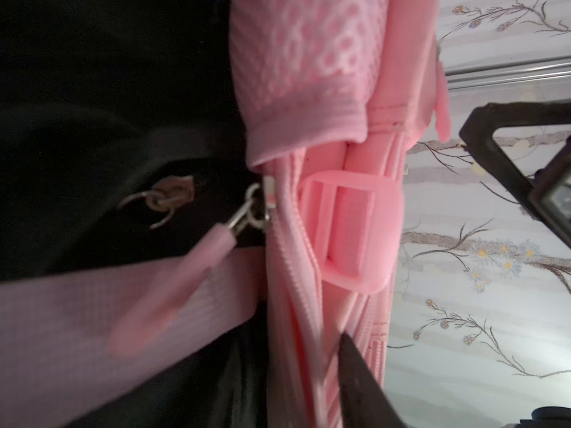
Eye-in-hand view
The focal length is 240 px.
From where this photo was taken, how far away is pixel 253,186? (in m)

0.063 meters

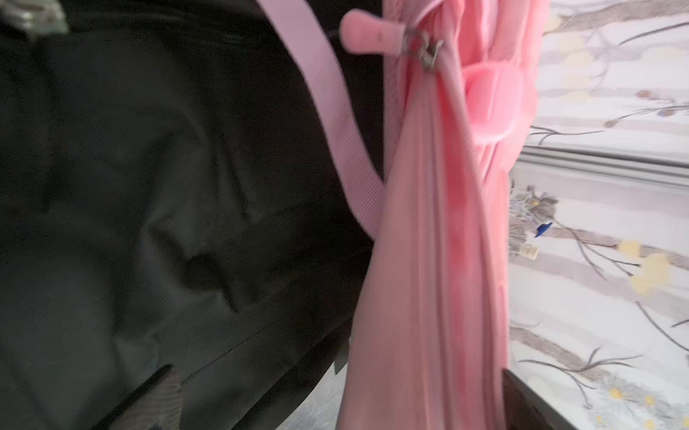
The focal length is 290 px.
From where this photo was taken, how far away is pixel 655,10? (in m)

0.371 meters

